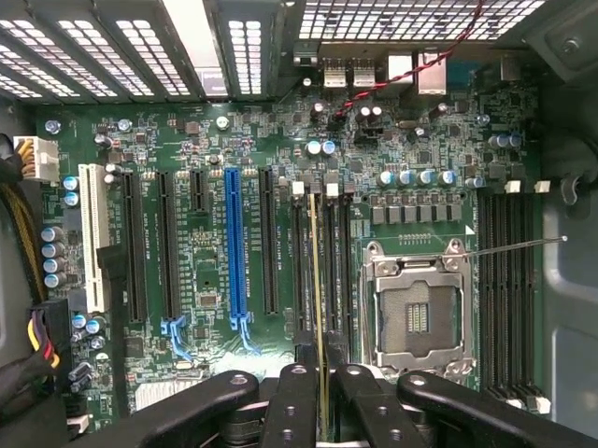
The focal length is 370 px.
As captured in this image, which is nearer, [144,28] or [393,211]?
[144,28]

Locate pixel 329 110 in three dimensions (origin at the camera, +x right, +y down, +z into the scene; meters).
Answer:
(0.020, -0.076, 0.236)

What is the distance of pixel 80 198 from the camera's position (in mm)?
210

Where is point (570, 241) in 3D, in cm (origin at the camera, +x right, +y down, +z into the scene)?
(17.8, 0.8, 23.8)

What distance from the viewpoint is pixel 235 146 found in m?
0.23

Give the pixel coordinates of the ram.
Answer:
(316, 281)

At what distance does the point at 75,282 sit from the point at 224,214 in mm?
101

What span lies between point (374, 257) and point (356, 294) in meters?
0.03

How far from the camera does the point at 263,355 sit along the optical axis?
0.24 meters

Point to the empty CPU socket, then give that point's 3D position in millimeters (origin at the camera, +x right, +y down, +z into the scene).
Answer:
(415, 314), at (78, 57, 244)

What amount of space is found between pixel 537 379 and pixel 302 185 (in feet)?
0.70

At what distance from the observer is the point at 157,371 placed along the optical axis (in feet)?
0.76

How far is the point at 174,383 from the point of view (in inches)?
9.09

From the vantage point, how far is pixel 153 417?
8.2 centimetres

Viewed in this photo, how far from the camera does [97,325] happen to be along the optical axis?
8.66 inches

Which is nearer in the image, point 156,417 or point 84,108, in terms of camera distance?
point 156,417

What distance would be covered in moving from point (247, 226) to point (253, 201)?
1.7cm

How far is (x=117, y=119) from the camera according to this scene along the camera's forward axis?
0.22m

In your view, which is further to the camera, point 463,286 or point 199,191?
point 463,286
